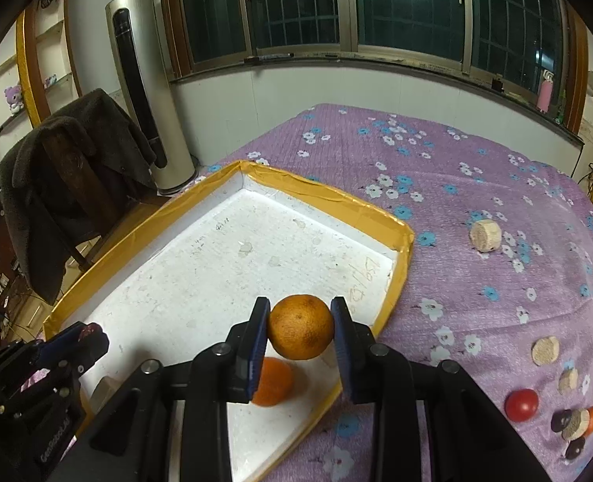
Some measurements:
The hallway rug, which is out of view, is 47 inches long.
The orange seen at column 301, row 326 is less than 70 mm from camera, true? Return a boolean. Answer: False
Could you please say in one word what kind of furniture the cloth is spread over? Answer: Table
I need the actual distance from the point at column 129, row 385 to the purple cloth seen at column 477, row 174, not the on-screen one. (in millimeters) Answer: 473
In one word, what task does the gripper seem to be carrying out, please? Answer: Sorting
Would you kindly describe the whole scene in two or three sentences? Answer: A black gripper holds a round orange fruit above a shallow white box edged with yellow tape, and another orange object lies inside the box. The box rests on a purple cloth with white and blue flowers, where beige chunks, a round red item and some dark items are scattered on the right. In the background there are a tall fan-like appliance, a dark garment draped over a chair and a row of windows.
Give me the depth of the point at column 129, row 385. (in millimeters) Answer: 51
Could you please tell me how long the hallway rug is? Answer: The hallway rug is 47 inches long.
